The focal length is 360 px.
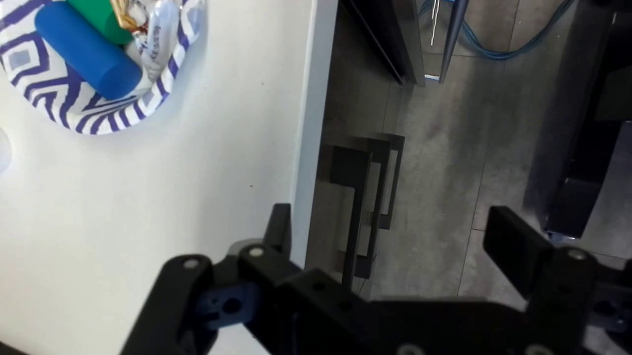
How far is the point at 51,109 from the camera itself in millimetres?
220

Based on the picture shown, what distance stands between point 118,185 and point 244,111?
116 millimetres

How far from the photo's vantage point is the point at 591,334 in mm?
975

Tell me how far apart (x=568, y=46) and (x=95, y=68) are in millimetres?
1053

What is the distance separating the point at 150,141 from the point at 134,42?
6.4 cm

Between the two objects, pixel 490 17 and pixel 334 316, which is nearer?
pixel 334 316

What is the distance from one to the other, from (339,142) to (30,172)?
0.262 meters

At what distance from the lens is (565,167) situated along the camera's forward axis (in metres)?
0.836

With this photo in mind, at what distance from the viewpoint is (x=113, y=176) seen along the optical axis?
26.1 centimetres

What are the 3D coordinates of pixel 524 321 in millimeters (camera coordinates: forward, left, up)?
(77, -43, -30)

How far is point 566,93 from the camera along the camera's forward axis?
918 millimetres

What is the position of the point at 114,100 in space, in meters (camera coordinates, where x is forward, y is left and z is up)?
(0.235, 0.132, 0.051)

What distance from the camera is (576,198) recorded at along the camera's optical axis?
0.824 m

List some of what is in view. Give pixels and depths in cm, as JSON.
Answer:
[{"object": "top handle", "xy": [353, 217], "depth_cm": 33.7}]

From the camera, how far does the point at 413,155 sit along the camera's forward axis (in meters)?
1.052

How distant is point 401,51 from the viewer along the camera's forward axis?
0.476 metres

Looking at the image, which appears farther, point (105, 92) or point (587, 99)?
point (587, 99)
